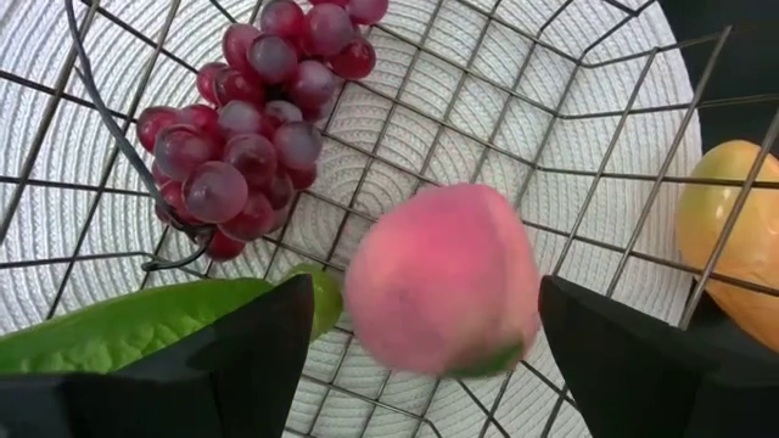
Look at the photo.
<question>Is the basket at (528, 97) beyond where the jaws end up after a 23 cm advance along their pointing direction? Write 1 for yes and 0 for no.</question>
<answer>0</answer>
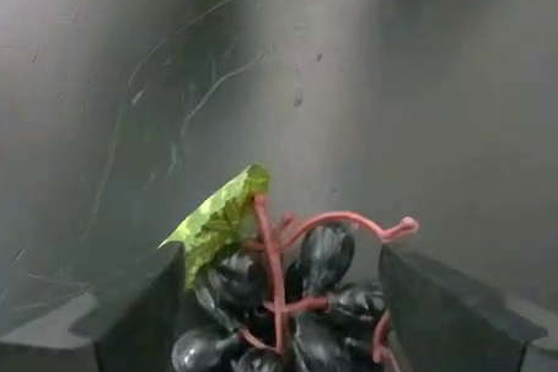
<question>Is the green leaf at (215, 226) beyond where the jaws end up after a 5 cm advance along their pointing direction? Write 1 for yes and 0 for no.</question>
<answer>0</answer>
